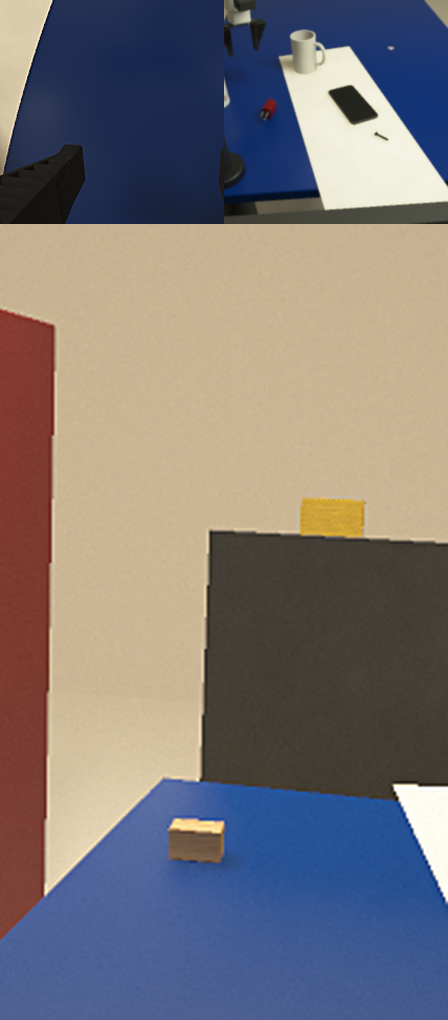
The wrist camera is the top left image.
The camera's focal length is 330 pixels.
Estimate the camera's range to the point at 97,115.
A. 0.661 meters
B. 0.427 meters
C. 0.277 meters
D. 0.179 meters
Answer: C
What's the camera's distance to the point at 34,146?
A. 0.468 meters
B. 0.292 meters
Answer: B
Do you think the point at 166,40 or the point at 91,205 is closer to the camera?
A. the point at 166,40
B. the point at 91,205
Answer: A
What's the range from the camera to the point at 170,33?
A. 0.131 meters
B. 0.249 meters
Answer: B
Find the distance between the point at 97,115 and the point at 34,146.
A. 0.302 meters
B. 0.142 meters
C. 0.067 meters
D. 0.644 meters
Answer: C
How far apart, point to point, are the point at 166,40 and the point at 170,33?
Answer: 0.006 meters
